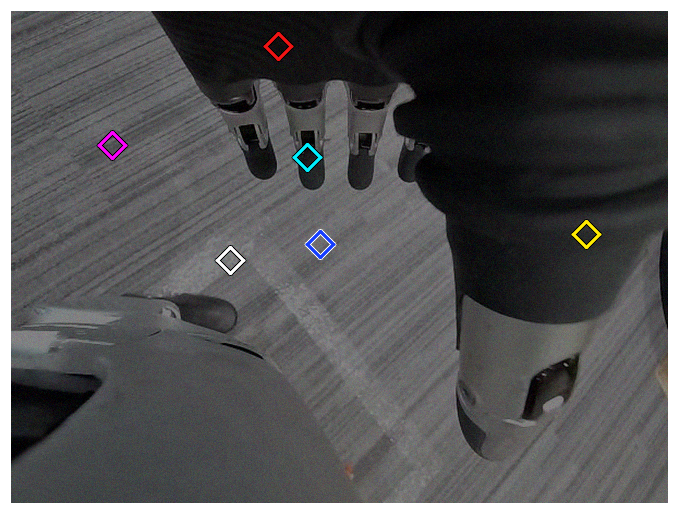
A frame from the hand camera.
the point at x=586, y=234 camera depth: 54 millimeters
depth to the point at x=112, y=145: 521 millimeters
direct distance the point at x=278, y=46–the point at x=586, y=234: 73 millimeters
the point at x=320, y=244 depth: 603 millimeters
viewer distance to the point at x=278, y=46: 75 millimeters
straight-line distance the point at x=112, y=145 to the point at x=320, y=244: 358 millimeters
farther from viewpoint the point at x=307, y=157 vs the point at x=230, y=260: the point at x=230, y=260
